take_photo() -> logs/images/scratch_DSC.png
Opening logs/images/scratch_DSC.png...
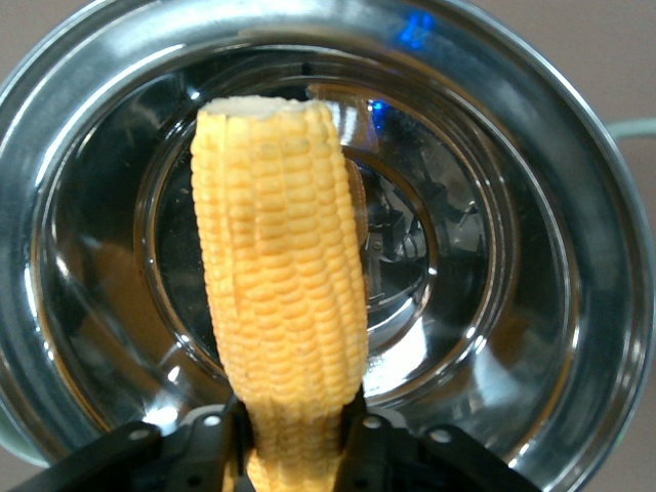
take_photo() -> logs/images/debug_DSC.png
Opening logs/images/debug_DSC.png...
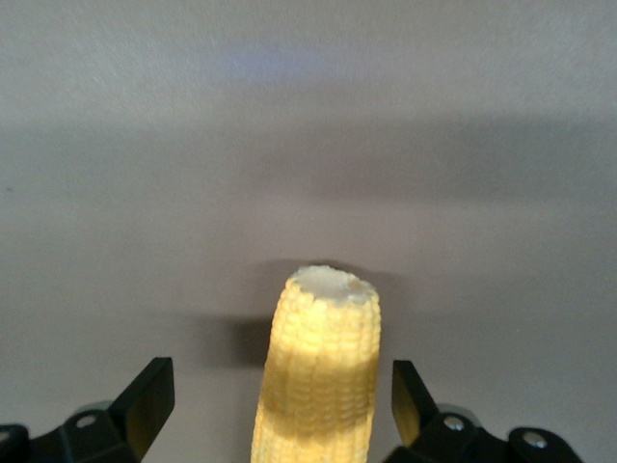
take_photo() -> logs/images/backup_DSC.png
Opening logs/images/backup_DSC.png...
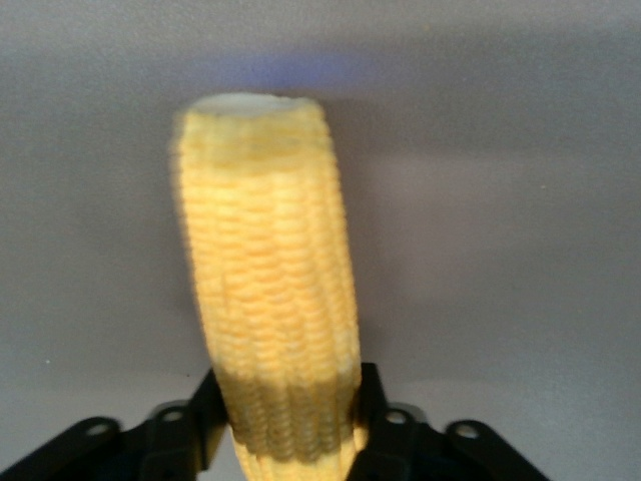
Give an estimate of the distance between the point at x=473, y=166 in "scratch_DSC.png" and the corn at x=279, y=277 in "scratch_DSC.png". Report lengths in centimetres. 12
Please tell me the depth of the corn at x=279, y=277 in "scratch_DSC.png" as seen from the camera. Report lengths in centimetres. 10
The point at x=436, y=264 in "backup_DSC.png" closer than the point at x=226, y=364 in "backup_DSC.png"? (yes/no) No.
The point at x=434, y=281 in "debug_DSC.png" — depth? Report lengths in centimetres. 16
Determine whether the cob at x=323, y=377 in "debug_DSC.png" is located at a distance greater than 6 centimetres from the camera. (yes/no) Yes.
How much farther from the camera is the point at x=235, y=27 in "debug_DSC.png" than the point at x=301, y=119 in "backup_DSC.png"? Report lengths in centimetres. 3
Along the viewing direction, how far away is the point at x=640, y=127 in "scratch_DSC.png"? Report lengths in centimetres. 22
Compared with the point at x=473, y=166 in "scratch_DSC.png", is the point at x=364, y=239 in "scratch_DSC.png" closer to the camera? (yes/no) No.
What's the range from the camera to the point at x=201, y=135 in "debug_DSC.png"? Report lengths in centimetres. 14
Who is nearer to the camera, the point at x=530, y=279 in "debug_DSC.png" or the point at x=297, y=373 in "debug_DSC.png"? point at x=297, y=373 in "debug_DSC.png"
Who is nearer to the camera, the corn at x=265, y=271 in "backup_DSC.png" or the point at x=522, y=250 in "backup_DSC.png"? corn at x=265, y=271 in "backup_DSC.png"
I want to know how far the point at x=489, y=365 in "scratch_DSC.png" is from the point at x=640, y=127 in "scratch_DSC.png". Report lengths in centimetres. 16
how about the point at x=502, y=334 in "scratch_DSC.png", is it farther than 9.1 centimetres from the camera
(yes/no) Yes.
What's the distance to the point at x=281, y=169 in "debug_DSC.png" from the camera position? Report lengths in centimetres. 15
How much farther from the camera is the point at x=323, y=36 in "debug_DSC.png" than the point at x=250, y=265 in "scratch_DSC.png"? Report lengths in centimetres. 3
